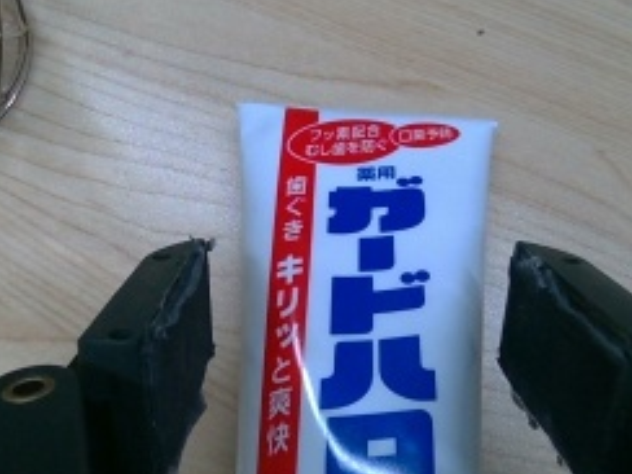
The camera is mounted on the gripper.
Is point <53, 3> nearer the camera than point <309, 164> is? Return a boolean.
False
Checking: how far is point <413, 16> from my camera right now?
159 millimeters
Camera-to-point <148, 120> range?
142 millimeters
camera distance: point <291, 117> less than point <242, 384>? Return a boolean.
False
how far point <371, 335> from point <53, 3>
125 millimeters
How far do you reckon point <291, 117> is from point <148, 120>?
40 millimeters
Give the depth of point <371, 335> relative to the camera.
99 millimeters
